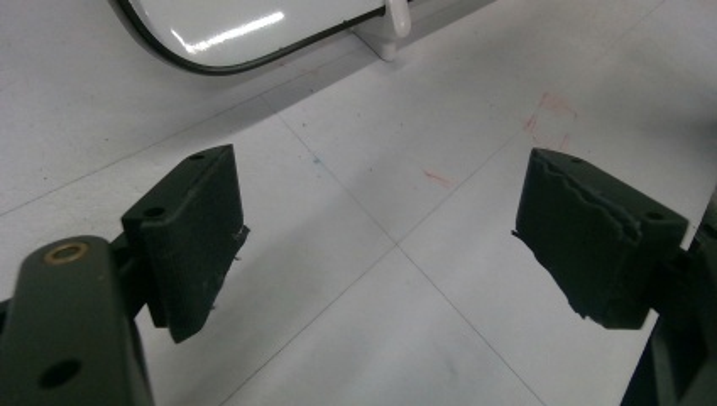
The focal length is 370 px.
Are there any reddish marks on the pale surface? Yes, there are a few faint reddish marks on it.
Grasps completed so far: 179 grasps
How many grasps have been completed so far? So far, 179 grasps have been completed.
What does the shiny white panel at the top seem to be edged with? It seems to be edged with black rubber or plastic.
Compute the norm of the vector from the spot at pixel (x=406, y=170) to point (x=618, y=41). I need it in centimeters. 24.4 cm
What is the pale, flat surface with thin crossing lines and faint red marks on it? Floor
